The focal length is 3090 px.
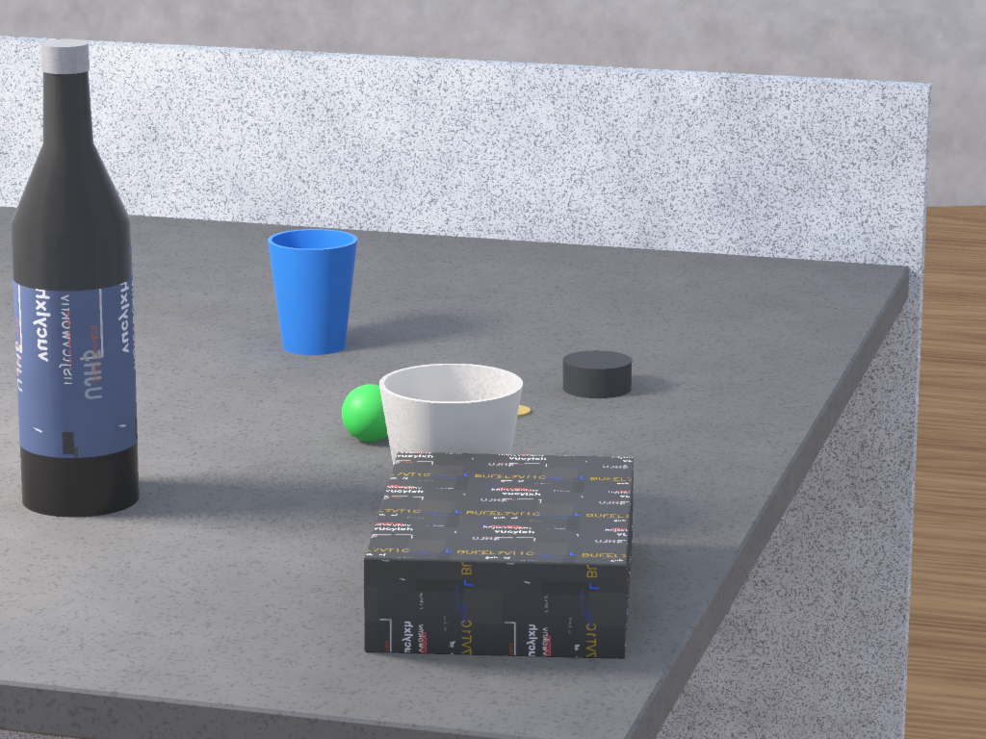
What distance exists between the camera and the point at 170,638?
1772 millimetres

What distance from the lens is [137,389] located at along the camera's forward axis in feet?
7.434

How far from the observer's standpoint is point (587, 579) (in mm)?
1731

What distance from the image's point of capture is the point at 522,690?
1.697 m

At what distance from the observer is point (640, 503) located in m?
2.012

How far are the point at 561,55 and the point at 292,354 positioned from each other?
128.13 inches

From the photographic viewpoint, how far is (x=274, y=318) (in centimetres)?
246.0

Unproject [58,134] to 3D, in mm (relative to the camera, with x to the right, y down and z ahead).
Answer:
(-273, -148, 1936)

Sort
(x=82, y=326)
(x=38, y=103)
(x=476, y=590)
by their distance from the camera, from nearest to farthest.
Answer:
(x=476, y=590), (x=82, y=326), (x=38, y=103)

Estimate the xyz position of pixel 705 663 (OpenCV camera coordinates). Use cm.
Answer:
(19.1, 26.5, 278.1)

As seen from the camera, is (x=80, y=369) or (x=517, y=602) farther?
(x=80, y=369)

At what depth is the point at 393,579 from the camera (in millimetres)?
1738

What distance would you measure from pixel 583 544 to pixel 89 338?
381mm

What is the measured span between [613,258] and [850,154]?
8.70 inches

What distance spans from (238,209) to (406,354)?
47.5 cm

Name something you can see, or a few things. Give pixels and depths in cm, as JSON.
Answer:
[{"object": "ball", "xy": [365, 414], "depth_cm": 211.9}, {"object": "cap", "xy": [597, 374], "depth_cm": 224.1}]

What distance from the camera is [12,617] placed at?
1805 millimetres

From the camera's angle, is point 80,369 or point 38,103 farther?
point 38,103
